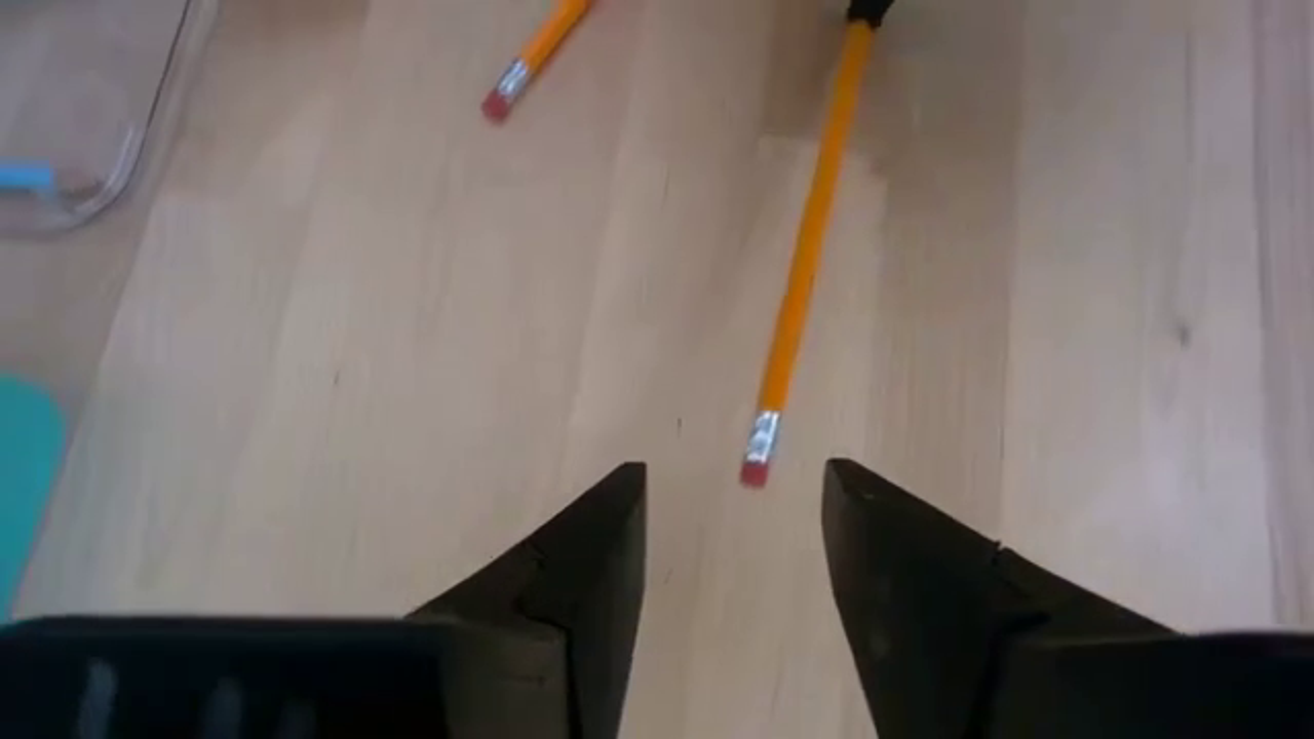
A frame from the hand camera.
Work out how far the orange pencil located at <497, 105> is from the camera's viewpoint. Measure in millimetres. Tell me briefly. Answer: In camera coordinates, the orange pencil located at <497, 105> has a depth of 223 mm.
